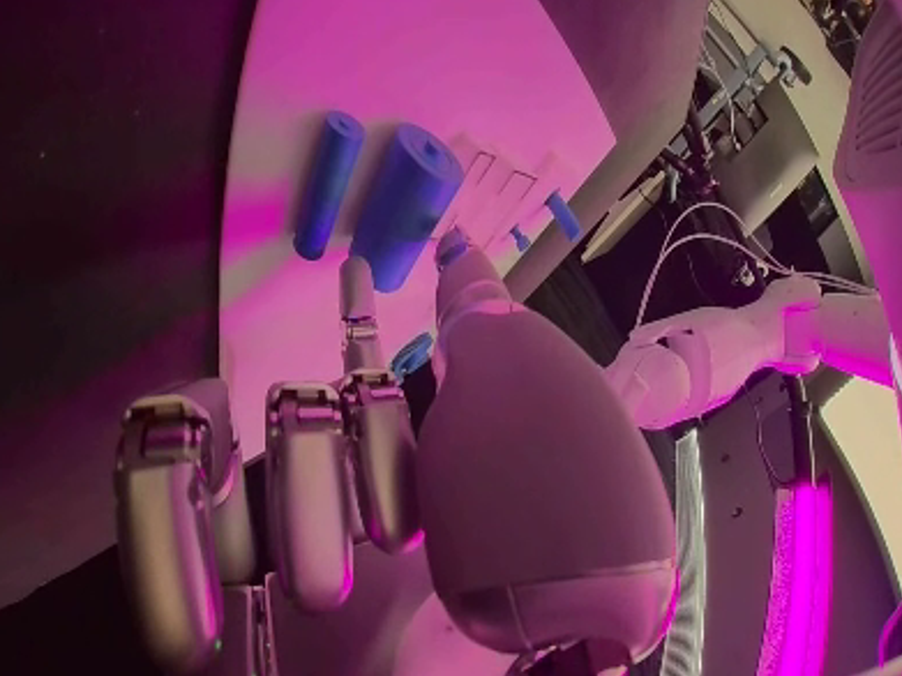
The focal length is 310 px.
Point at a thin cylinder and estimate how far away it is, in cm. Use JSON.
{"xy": [328, 181], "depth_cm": 9.9}
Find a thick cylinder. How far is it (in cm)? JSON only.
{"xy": [402, 204], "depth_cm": 11.8}
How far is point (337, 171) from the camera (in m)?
0.098
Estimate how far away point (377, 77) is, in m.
0.093
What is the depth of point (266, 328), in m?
0.163
